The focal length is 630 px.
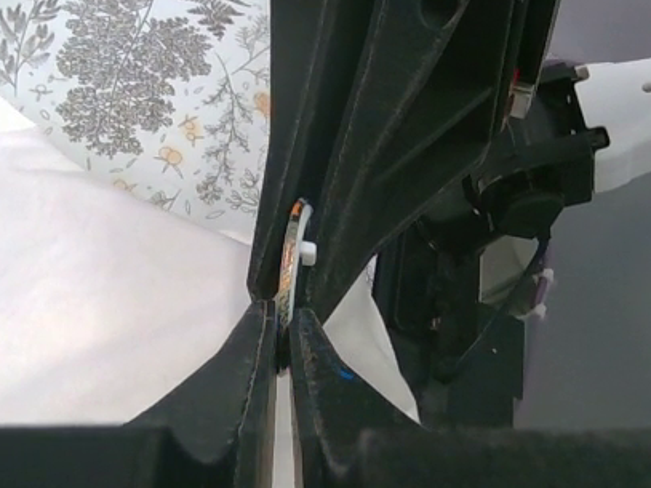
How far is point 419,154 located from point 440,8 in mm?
50

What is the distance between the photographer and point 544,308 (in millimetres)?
506

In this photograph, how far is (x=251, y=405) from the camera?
0.282 ft

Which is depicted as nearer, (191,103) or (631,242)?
(191,103)

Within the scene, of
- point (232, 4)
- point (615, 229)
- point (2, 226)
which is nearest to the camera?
point (2, 226)

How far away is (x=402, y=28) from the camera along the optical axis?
135 millimetres

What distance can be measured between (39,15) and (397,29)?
0.359 m

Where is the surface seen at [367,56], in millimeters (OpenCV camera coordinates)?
(9, -42, 140)

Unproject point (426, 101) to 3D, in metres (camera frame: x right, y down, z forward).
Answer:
(0.026, -0.037, 0.164)

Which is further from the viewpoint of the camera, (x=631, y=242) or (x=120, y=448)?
(x=631, y=242)

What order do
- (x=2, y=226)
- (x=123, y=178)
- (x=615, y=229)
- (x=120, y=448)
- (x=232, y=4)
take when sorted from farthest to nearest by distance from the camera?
(x=615, y=229) > (x=232, y=4) > (x=123, y=178) > (x=2, y=226) > (x=120, y=448)

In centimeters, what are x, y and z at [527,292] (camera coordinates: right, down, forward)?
(15.8, 3.8, 50.4)

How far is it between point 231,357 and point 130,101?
13.64 inches

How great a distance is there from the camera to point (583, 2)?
2.086 ft

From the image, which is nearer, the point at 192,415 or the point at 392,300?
the point at 192,415

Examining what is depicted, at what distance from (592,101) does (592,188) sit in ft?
0.164

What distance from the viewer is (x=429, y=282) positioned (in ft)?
1.494

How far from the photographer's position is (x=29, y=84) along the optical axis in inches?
15.08

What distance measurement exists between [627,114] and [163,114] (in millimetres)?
286

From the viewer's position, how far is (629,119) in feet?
1.175

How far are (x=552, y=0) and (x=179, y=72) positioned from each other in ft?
1.079

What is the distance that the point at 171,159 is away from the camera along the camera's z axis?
1.339 feet

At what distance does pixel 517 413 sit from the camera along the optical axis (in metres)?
0.454
